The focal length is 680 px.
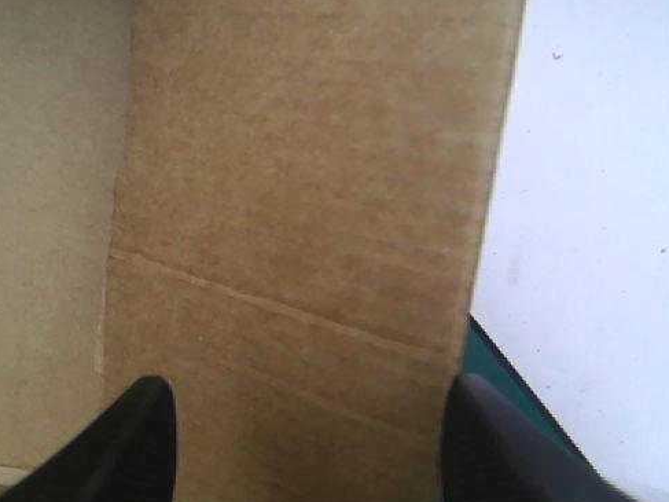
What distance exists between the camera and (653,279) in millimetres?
249

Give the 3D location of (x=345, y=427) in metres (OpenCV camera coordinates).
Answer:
(0.002, 0.036, 0.139)

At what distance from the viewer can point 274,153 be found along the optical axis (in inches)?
5.88

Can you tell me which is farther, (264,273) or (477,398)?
(264,273)

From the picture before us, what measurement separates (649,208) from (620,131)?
0.095 feet

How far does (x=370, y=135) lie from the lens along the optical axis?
131 millimetres

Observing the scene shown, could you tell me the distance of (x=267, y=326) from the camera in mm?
153

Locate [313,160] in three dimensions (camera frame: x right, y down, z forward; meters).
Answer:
(-0.004, -0.019, 0.141)

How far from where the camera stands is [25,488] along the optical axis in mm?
81

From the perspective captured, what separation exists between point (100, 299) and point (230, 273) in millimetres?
91

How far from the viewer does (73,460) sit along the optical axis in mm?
88

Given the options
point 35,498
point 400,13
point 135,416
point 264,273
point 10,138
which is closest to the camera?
point 35,498

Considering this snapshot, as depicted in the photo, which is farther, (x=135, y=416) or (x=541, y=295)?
(x=541, y=295)

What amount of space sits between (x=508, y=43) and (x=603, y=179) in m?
0.14

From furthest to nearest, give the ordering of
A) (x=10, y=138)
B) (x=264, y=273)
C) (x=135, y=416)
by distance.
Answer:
(x=10, y=138)
(x=264, y=273)
(x=135, y=416)

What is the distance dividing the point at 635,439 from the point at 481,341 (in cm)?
7.0

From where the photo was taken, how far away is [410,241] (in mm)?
127

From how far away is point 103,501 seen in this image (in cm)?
8.2

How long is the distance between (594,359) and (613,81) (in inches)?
3.85

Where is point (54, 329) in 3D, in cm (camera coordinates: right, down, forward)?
(-9.8, 2.8, 23.5)

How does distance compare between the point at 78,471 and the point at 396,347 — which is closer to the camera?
the point at 78,471

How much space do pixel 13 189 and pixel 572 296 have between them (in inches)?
7.81

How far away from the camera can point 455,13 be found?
118 mm
